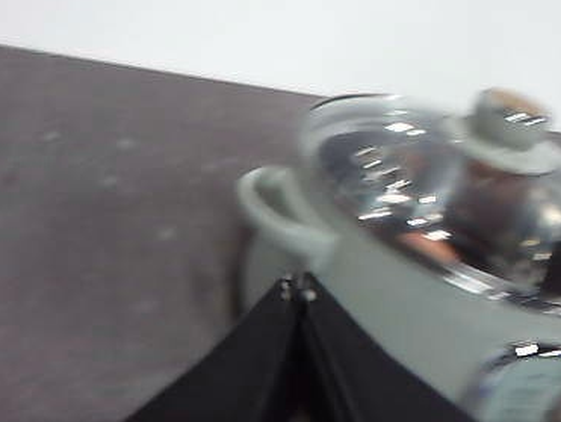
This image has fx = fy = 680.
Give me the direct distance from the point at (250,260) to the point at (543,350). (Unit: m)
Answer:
0.187 m
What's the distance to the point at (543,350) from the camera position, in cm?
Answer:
That's 33.6 cm.
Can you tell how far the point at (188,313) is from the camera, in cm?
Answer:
Around 46.6 cm.
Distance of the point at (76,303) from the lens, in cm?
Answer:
I'd say 44.6 cm.
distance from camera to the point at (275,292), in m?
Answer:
Close to 0.121 m.
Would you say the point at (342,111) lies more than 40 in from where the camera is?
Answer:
nope
